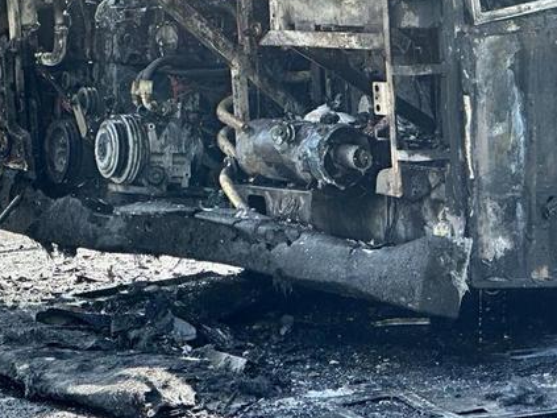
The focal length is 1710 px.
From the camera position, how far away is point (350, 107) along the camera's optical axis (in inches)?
235

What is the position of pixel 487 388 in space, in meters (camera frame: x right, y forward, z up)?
(0.65, 5.33, -0.56)

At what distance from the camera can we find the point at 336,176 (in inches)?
222

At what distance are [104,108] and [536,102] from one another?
2154 millimetres

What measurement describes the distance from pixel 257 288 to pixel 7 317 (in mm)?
980

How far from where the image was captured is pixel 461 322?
6.15 meters

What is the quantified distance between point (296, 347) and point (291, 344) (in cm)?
4

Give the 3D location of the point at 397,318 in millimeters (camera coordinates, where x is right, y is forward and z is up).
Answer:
(434, 6284, -400)

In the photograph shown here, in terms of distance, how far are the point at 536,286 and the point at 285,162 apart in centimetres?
96

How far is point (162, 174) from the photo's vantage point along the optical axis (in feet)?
21.7

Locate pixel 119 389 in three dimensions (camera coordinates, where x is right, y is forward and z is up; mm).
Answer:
(-490, 5268, -555)

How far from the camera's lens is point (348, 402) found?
206 inches

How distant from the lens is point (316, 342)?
6031 mm

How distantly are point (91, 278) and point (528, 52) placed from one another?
2601mm

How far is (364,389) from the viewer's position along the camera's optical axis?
213 inches

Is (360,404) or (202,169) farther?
(202,169)

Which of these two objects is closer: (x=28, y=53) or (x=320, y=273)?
(x=320, y=273)

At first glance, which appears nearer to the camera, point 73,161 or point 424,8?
point 424,8

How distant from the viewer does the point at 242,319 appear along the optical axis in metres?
6.46

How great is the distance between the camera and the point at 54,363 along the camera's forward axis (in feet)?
18.6

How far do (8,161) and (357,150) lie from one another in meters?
2.07
